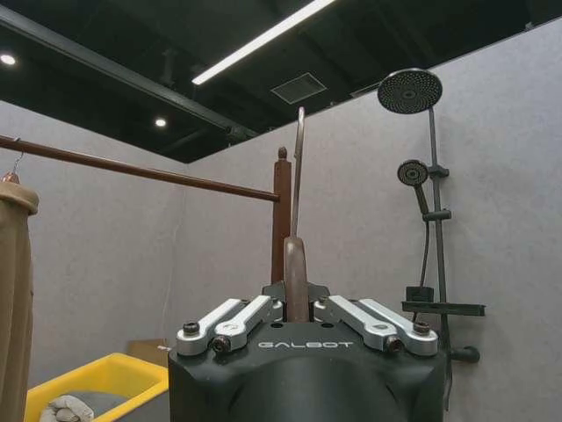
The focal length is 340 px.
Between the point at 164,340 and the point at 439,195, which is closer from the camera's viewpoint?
the point at 439,195

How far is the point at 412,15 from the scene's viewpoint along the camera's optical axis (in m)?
3.729

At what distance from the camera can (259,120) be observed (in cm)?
541.9

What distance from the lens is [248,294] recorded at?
214.4 cm

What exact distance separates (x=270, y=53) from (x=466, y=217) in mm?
3287

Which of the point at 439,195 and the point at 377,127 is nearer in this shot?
the point at 439,195

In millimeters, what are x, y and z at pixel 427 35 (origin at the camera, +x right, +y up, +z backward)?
(1756, 2080, -3987)

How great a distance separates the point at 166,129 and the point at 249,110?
1.715 meters

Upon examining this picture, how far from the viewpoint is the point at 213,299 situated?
2367mm

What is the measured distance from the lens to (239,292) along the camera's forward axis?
2211 mm

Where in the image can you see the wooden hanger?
(296,280)

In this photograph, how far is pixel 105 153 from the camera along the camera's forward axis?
2.326 metres

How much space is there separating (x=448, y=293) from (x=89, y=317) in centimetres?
216.0

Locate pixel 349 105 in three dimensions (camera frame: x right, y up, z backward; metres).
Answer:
(0.388, 0.579, -1.851)

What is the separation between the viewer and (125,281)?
246.7 cm

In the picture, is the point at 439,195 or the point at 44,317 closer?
the point at 439,195

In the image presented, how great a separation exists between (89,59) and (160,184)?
2149 mm

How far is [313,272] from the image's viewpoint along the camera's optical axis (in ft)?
6.079
